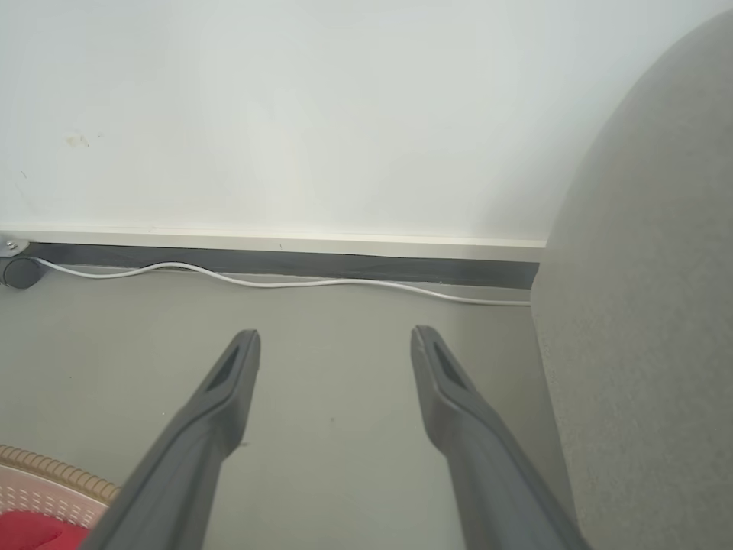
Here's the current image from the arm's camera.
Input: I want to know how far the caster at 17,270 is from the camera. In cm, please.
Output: It's about 55.8 cm away.
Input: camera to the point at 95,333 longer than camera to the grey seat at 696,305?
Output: Yep
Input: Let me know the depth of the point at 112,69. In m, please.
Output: It's 0.405 m away.
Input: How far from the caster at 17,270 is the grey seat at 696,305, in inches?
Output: Looks like 31.9 in.
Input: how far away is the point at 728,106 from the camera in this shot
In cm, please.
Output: The depth is 16.7 cm.
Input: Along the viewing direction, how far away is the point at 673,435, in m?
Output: The point at 673,435 sits about 0.153 m away.
